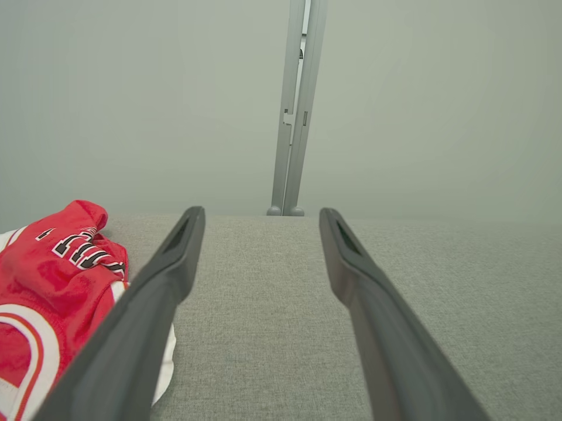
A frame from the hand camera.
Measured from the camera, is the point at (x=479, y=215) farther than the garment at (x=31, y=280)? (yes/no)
Yes
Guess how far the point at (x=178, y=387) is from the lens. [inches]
The range from the camera to the point at (x=178, y=387) is 8.2 inches.
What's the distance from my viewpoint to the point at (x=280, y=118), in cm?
Seen from the camera, the point at (x=280, y=118) lies at a depth of 69.7 centimeters.
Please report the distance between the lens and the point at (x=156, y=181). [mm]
From where the picture was taken, the point at (x=156, y=181) is about 718 millimeters away.
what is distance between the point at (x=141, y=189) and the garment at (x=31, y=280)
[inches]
Going straight from the point at (x=141, y=189) to the garment at (x=31, y=280) covers 21.6 inches.
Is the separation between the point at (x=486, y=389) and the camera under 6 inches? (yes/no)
No
